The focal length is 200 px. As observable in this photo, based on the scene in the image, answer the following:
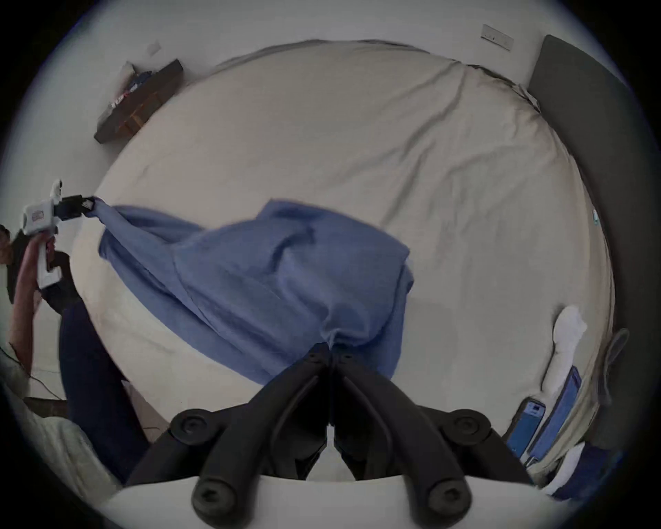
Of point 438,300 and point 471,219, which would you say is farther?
point 471,219

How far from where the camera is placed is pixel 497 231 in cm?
19.9

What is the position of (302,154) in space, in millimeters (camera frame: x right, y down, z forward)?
(-42, -166, 262)

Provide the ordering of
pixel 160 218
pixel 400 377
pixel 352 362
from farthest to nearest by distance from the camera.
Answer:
pixel 160 218, pixel 400 377, pixel 352 362

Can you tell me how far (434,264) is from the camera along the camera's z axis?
19.6 centimetres

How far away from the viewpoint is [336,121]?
28.4cm

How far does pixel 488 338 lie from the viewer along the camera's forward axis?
0.540 ft

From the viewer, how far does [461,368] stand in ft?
0.53

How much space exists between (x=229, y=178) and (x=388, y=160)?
0.24 metres

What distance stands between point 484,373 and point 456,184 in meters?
0.24

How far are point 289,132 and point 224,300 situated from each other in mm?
289

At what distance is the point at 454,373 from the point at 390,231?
173 millimetres

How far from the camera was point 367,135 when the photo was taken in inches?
10.42

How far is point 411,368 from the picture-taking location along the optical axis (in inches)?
6.67

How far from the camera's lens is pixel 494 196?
21.4 centimetres

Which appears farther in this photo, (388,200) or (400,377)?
(388,200)

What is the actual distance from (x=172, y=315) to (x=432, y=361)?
0.31 m

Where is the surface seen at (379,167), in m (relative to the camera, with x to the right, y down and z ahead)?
(0.066, -0.132, 0.240)

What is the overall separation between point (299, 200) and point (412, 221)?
0.457ft

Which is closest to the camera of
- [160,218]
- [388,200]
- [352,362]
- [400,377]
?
[352,362]

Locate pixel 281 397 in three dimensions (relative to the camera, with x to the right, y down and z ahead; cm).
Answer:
(-1.8, 5.0, 6.1)

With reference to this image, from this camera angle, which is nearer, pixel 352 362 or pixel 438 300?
pixel 352 362

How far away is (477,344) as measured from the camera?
0.17 metres
